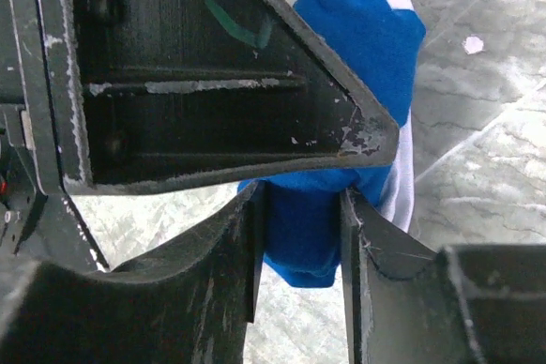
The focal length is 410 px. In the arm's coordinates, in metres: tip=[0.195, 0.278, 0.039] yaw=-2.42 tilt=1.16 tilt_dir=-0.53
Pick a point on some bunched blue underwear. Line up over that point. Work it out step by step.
Bunched blue underwear: pixel (367, 30)
Where the gripper would land: (304, 191)
Offset right in the image: about 0.036 m
Offset up in the image: about 0.047 m
Image right, in the arm's axes = (cos(yaw), sin(yaw)) = (cos(-2.42), sin(-2.42)) = (-0.751, -0.661)
Image up, in the arm's axes = (-sin(yaw), cos(yaw)) = (0.661, -0.751)
Move = offset right * image right + offset up * image up = 0.036 * (-0.751, -0.661) + 0.047 * (0.661, -0.751) = (0.004, -0.059) m
Goal = tip + move = (0.195, 0.278) + (0.004, -0.059) = (0.199, 0.219) m
Distance to move = sqrt(0.004^2 + (-0.059)^2) = 0.059 m
Already lined up (within 0.02 m)? 0.059 >= 0.02, so no
